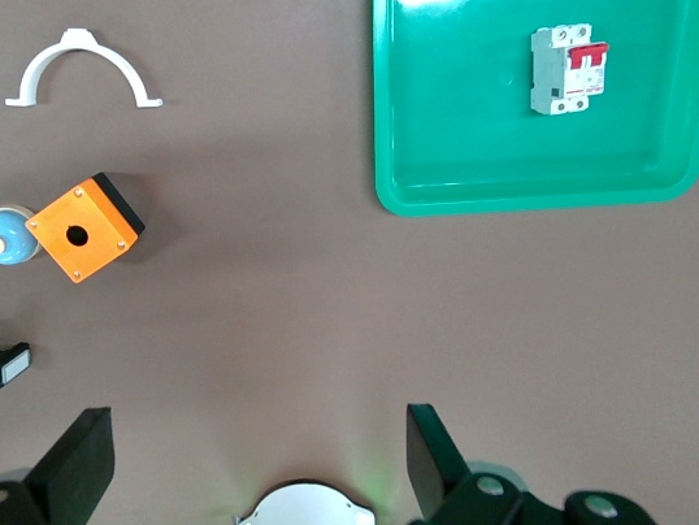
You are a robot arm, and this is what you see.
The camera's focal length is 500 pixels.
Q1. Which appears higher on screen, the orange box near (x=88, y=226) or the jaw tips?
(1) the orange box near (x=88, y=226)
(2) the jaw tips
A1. (1) the orange box near (x=88, y=226)

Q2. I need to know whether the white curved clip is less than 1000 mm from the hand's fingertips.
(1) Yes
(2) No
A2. (1) Yes

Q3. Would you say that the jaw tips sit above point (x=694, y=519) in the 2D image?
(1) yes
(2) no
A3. (1) yes

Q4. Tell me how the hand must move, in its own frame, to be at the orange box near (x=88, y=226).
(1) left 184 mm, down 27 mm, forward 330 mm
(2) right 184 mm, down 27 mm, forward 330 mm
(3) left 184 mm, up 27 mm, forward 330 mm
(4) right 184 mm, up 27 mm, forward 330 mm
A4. (3) left 184 mm, up 27 mm, forward 330 mm

